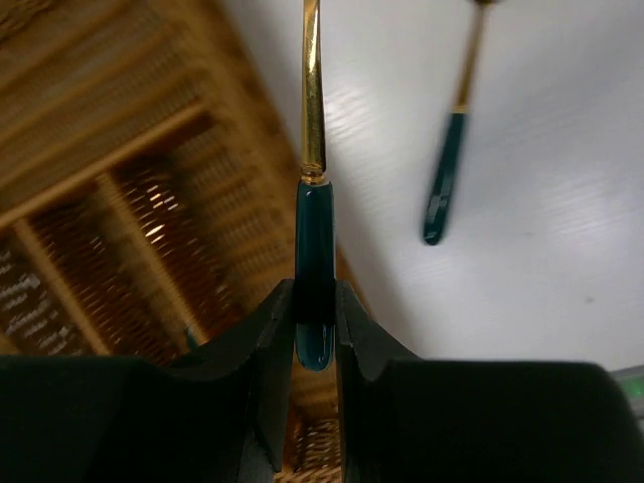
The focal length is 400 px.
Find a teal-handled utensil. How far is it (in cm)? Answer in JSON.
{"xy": [314, 287], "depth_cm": 13.3}
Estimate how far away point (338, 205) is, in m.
0.27
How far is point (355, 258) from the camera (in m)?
0.28
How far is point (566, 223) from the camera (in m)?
0.24
